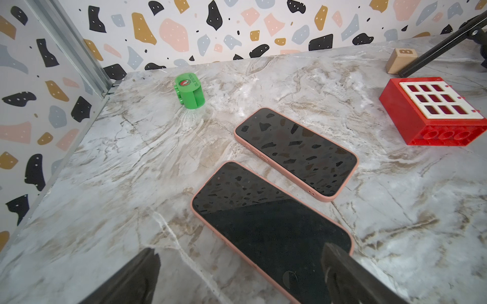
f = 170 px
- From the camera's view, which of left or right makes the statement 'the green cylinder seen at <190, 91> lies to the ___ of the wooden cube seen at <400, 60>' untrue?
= right
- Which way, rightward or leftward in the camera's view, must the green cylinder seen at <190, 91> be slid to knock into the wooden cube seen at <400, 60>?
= rightward
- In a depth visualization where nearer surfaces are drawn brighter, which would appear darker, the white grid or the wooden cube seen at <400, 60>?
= the wooden cube
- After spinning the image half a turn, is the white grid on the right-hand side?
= no
